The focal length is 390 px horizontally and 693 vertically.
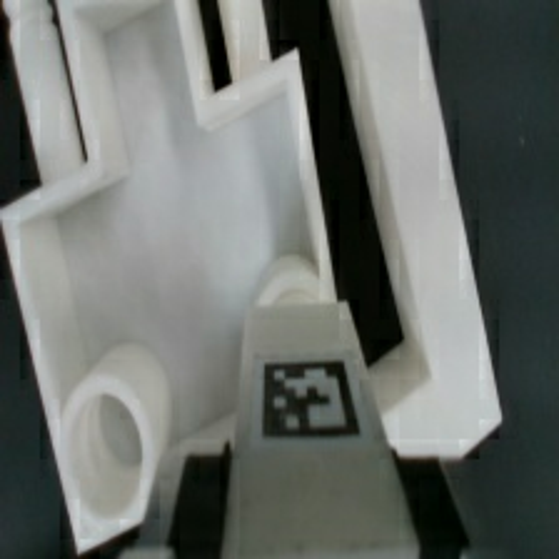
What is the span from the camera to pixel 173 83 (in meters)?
0.154

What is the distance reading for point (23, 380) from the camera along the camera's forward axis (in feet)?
0.532

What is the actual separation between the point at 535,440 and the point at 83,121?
0.195 m

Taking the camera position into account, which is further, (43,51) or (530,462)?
(530,462)

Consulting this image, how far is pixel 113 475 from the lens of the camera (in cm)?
15.5

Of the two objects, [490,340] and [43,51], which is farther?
[490,340]

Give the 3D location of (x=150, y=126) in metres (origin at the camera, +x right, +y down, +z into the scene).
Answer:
(-0.052, -0.033, 0.155)

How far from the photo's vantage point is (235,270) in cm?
16.1

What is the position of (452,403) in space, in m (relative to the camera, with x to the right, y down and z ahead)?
(0.059, 0.025, 0.137)

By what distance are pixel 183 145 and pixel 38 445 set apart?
93 mm

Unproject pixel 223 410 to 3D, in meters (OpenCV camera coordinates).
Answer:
(-0.025, 0.032, 0.165)

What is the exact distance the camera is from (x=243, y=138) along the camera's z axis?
0.515 feet

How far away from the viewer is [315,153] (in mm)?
158

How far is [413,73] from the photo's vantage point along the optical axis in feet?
0.420

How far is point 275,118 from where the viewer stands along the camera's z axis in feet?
0.514

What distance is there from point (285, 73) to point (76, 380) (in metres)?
0.105

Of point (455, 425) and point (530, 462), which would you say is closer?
point (455, 425)

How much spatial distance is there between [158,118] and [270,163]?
45 mm

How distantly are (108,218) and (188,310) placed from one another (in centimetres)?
3.7

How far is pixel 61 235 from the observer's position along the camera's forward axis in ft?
0.517
